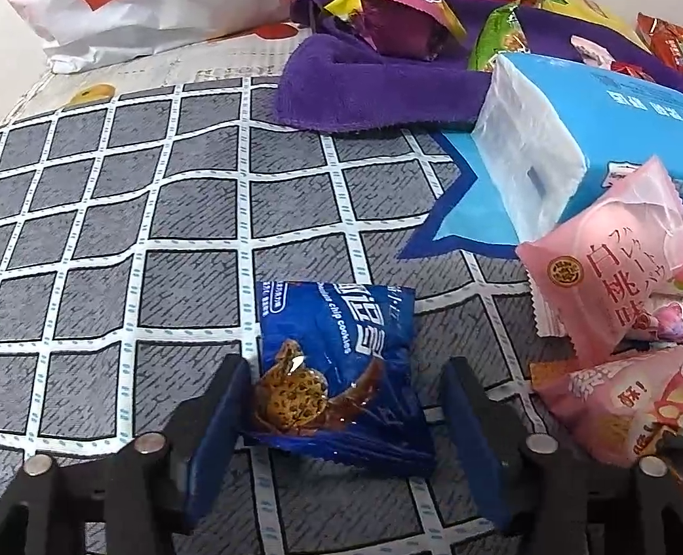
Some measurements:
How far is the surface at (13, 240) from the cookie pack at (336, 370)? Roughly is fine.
Estimated: 18 centimeters.
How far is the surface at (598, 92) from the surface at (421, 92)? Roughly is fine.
Estimated: 8 centimeters.
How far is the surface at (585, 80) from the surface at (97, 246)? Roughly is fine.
Estimated: 22 centimeters.
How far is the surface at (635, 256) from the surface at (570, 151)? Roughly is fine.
Estimated: 4 centimeters.
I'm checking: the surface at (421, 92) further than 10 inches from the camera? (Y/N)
N
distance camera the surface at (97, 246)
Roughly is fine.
Roughly 15 centimeters from the viewpoint.
